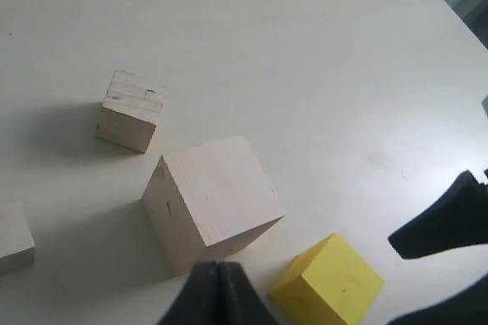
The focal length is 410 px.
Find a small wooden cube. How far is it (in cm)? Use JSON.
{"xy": [131, 107], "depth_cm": 36.7}
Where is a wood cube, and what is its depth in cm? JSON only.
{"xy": [210, 199], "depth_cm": 31.3}
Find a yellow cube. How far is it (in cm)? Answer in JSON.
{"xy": [328, 290], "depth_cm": 33.5}
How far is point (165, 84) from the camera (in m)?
0.46
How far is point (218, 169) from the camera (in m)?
0.33
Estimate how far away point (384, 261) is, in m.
0.45
